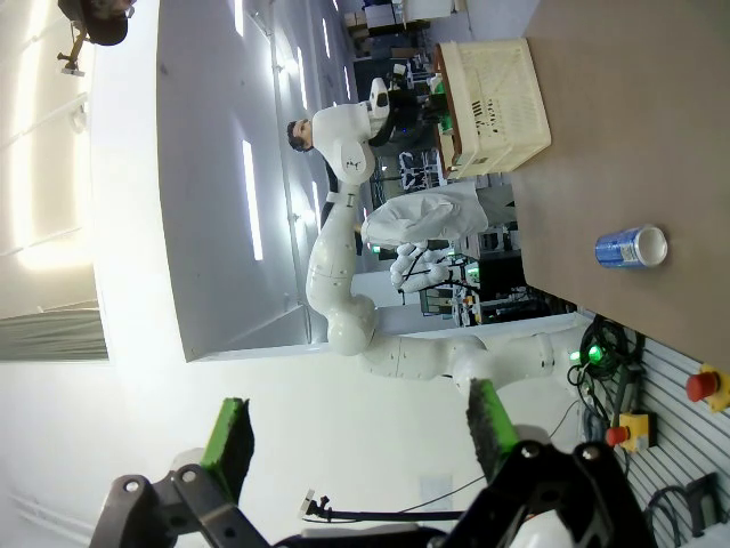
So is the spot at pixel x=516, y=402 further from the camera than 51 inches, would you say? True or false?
True
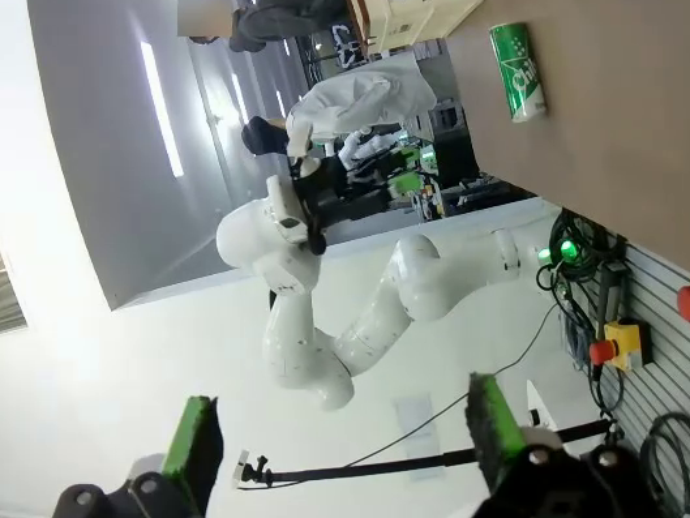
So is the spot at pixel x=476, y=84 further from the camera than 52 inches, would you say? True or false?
False
